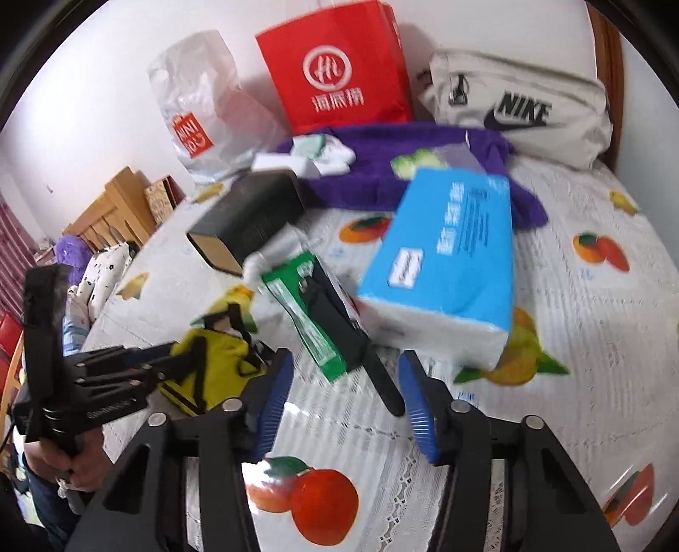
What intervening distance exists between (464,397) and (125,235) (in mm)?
1373

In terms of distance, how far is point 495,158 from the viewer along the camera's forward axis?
0.26 m

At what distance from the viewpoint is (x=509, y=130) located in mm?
287

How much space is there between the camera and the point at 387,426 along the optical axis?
0.14 meters

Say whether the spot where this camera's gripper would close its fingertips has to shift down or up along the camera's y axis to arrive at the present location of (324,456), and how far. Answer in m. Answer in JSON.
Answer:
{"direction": "down", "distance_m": 0.067}

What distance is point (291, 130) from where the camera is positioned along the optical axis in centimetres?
47.4

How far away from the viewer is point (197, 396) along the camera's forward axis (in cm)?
17.1

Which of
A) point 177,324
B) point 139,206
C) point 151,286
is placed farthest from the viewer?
point 139,206

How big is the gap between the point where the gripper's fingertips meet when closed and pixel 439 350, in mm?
60

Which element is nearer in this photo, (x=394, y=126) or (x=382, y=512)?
(x=382, y=512)

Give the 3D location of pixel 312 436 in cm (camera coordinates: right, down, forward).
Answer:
(-2.1, 9.5, 14.8)

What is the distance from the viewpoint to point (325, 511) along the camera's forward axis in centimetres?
11.4

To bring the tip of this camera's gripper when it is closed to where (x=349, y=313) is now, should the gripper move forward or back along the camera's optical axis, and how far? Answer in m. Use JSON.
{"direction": "forward", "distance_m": 0.042}

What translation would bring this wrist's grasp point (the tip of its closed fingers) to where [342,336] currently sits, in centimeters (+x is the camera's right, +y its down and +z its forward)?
(-0.3, -0.5, 4.4)

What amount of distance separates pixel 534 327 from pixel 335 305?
151 millimetres

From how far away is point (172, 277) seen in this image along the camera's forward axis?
12.07 inches

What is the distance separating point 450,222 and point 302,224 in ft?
0.61

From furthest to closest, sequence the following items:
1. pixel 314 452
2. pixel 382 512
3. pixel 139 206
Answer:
pixel 139 206 > pixel 314 452 > pixel 382 512

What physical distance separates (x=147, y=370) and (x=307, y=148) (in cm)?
37.9

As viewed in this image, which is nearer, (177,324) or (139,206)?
(177,324)

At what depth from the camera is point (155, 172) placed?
2.274 feet

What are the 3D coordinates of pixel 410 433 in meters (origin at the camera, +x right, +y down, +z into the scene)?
(0.039, 0.087, 0.136)

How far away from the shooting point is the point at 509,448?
2.31 inches

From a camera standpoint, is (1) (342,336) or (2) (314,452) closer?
(2) (314,452)

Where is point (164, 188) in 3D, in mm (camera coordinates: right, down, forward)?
(-620, -346, 693)

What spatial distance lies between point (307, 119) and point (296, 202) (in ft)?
0.86

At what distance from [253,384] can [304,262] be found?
0.563 ft
